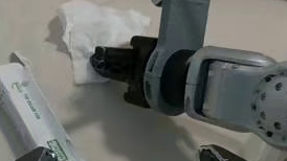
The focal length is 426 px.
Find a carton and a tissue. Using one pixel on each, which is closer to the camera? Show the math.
Carton: pixel (37, 126), depth ≈ 37.0 cm
Tissue: pixel (96, 34), depth ≈ 48.9 cm
Depths: 37.0 < 48.9
Answer: carton
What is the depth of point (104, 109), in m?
0.418
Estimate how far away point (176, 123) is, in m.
0.410
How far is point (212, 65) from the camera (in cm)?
32.8
